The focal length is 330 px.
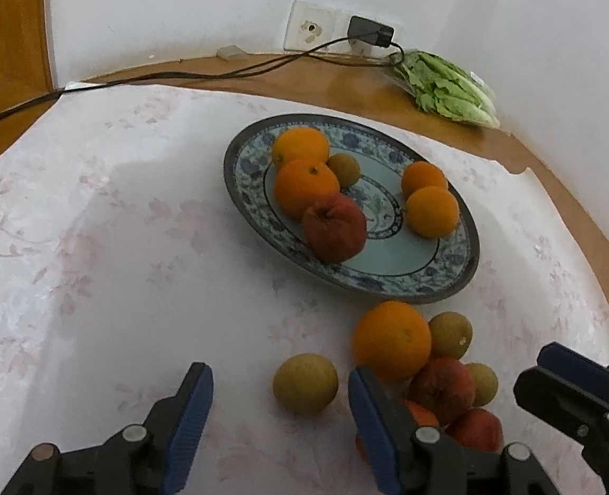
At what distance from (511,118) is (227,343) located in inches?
28.64

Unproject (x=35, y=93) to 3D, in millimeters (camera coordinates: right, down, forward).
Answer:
(-289, -187, 237)

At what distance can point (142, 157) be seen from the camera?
19.7 cm

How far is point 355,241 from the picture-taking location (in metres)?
0.153

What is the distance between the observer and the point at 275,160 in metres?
0.197

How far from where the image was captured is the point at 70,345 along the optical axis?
0.353 ft

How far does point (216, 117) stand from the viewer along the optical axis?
0.844ft

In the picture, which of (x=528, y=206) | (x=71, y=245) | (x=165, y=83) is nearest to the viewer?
(x=71, y=245)

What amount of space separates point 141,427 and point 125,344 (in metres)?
0.060

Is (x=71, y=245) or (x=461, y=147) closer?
(x=71, y=245)

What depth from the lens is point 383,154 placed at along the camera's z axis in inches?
10.20

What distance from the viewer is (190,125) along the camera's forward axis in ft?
0.776

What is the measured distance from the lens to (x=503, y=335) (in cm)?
18.0

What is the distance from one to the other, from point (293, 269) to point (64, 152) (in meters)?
0.190

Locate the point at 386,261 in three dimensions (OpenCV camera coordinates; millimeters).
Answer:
(47, 7, 183)

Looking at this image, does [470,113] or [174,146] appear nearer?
[174,146]

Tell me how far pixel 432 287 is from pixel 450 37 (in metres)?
0.718

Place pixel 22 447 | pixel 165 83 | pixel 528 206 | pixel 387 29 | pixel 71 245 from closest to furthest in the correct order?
pixel 22 447
pixel 71 245
pixel 165 83
pixel 528 206
pixel 387 29

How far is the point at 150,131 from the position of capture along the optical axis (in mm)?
220

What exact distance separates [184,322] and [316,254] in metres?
0.070

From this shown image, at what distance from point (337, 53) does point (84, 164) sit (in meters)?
0.475

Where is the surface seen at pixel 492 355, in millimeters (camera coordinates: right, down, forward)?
(117, 62, 167)

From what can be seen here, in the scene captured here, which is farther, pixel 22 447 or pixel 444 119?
pixel 444 119
